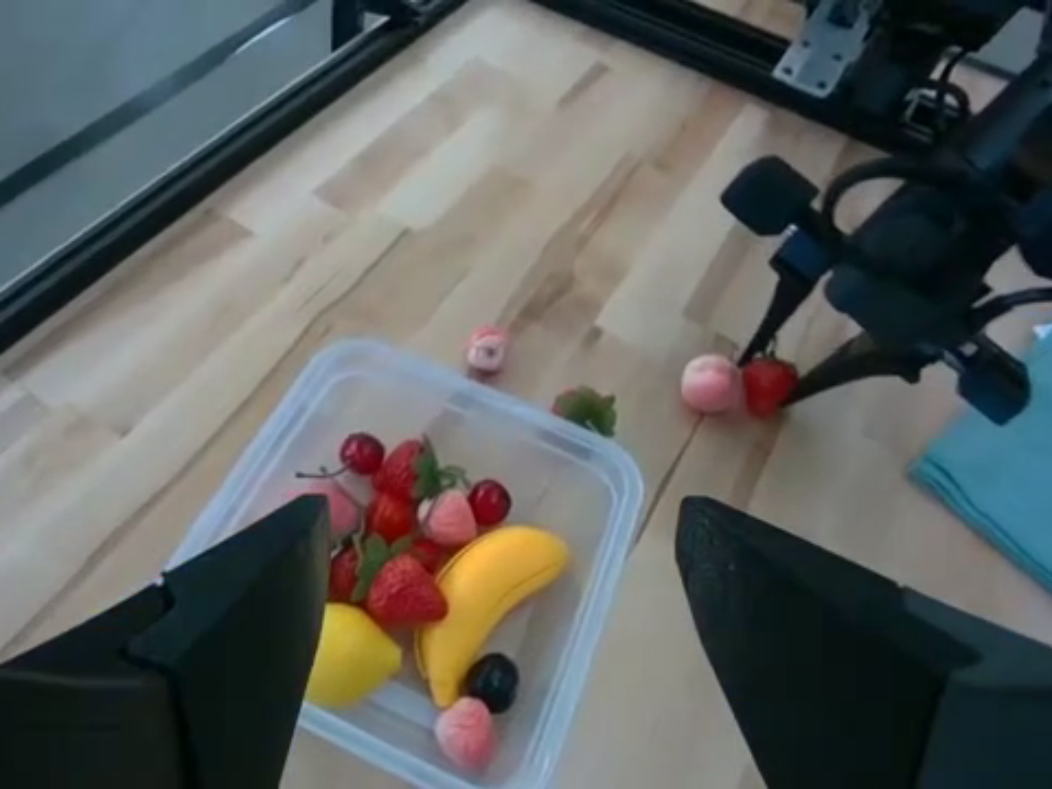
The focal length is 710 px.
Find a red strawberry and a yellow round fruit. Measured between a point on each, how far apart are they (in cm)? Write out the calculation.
Red strawberry: at (404, 601), depth ≈ 35.3 cm
Yellow round fruit: at (356, 656), depth ≈ 33.0 cm
Difference across the image ≈ 2.9 cm
Depth difference = 35.3 - 33.0 = 2.3 cm
Total distance = sqrt(difference across the image^2 + depth difference^2) = sqrt(2.9^2 + 2.3^2) = 3.7 cm
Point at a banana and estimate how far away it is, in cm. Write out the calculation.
Pixel: (511, 562)
Edges: (419, 670), (536, 528)
Apparent size = sqrt((536 - 419)^2 + (670 - 528)^2) = 184 px
Physical size ≈ 9.4 cm
Distance = focal length * physical size / apparent size = 710 * 9.4 / 184 = 36.3 cm
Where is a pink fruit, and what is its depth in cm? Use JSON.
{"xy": [467, 741], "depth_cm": 32.4}
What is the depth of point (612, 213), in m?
0.584
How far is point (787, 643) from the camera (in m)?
0.078
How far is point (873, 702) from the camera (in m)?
0.066
